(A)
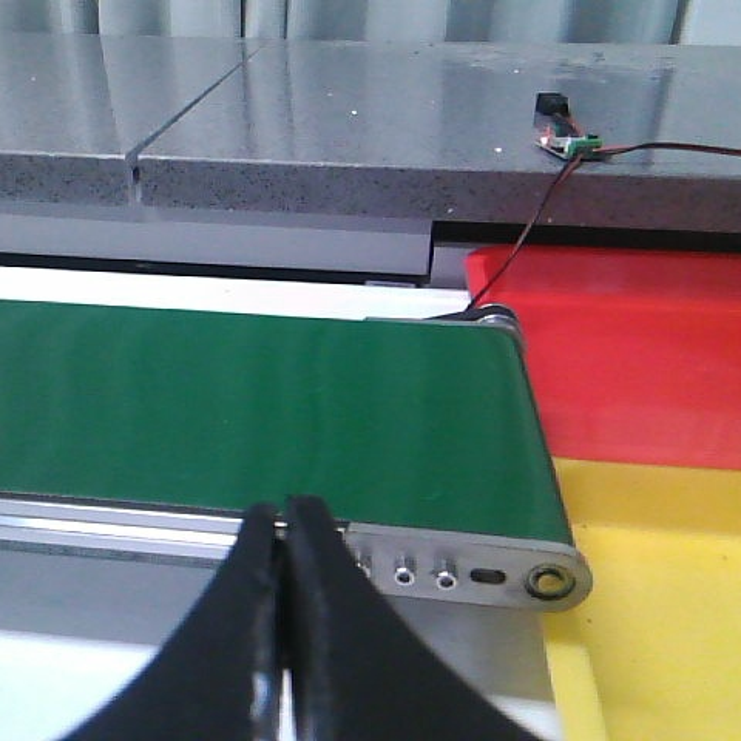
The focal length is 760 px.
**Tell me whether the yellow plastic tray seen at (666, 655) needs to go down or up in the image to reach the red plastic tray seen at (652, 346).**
Up.

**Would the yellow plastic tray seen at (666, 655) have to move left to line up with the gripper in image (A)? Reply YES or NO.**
YES.

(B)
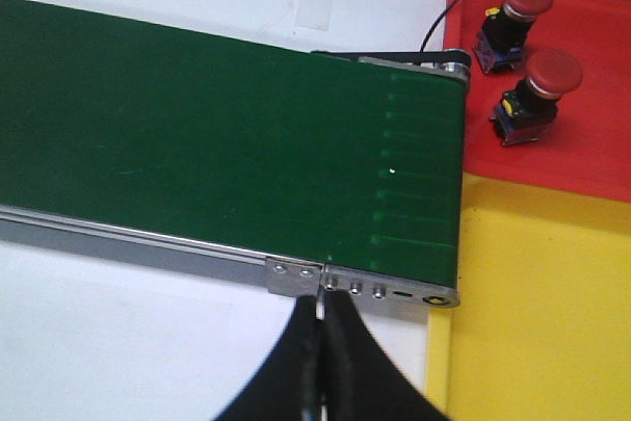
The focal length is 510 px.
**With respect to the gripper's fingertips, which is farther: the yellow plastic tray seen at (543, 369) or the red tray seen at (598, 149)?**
The red tray.

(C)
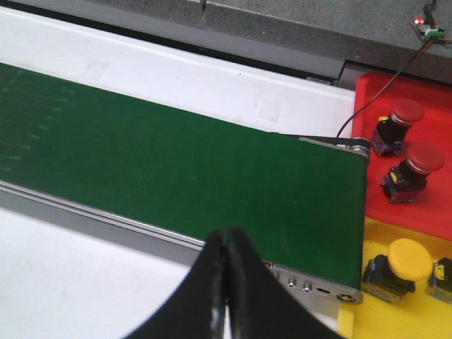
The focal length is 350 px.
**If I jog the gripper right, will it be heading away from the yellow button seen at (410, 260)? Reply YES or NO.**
NO.

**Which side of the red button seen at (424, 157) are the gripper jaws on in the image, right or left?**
Left.

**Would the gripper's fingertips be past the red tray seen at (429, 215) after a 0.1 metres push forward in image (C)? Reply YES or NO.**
NO.

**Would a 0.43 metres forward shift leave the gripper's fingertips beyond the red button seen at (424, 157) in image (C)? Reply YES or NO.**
YES.

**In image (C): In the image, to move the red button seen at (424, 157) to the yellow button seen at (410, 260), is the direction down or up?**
Down.

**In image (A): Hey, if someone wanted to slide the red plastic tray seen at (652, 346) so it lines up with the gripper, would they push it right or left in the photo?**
Left.

